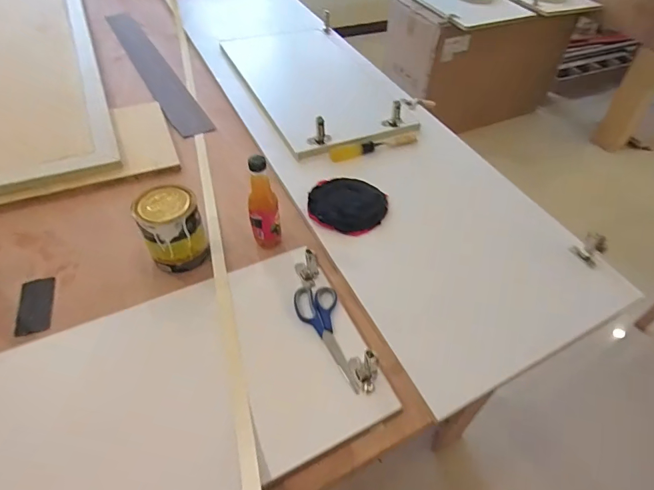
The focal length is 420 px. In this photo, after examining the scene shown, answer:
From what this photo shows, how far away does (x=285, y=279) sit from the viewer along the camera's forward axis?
759 millimetres

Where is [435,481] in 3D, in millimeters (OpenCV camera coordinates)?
(309, 673, 1161)

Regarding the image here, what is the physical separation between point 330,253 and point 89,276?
448mm

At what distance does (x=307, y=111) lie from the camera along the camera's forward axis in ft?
3.682

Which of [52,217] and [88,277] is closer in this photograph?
[88,277]

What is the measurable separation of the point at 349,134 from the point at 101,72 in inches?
30.33

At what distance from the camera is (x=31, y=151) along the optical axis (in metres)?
1.143

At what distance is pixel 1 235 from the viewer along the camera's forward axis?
0.856 meters

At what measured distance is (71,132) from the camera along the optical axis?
1242 millimetres

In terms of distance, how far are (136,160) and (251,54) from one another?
620mm

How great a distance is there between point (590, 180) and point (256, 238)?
244.7 centimetres

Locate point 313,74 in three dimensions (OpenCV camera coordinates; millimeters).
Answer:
(-39, -520, 1281)

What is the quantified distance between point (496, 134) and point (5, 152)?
8.108 ft

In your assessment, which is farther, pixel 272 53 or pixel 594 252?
pixel 272 53

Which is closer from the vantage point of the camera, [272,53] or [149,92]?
[149,92]

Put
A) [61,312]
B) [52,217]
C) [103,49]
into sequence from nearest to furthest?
1. [61,312]
2. [52,217]
3. [103,49]

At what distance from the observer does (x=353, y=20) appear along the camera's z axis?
254.2 centimetres

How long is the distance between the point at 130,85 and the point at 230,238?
2.289 feet

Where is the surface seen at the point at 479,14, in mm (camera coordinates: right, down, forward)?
(868, -1305, 2289)

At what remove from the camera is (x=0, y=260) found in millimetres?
822

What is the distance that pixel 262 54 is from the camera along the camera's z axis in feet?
4.555

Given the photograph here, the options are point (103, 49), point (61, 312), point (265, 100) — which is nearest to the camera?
point (61, 312)

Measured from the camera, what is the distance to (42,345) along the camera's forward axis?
0.662 meters
